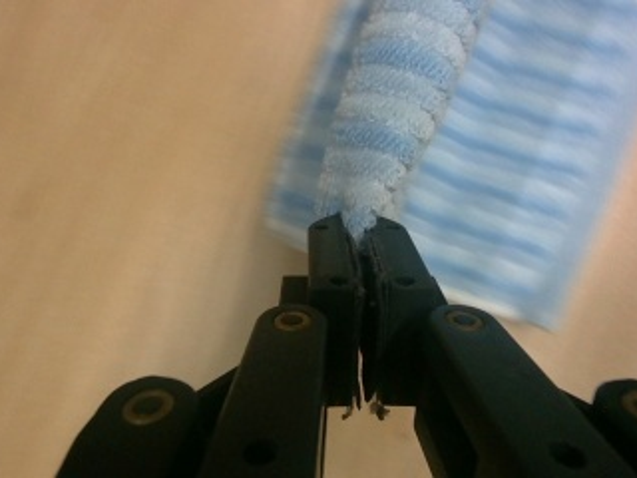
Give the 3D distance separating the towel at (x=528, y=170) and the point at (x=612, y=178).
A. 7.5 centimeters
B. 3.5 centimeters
B

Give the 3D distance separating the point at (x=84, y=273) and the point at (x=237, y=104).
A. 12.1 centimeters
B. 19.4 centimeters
A

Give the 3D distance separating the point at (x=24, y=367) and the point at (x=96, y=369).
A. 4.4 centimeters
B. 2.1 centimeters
A

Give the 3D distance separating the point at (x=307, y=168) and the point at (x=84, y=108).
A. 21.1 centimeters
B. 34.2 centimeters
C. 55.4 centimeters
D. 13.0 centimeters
D

